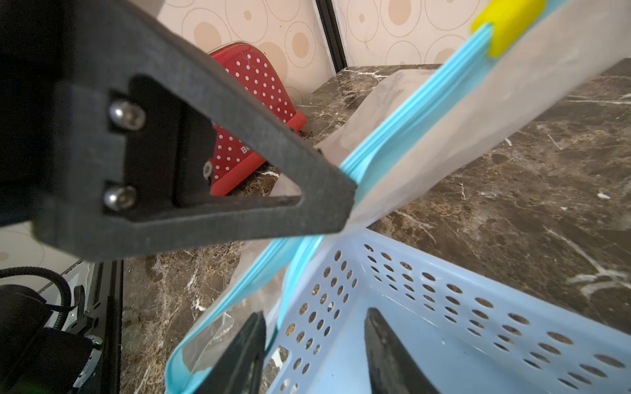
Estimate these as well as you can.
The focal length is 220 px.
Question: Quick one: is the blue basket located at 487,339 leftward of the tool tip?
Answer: No

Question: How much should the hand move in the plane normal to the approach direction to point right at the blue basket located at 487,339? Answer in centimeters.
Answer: It's 11.4 cm to the right and 5.7 cm down.

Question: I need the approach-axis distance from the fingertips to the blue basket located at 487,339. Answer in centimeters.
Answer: 2.9 cm ahead.

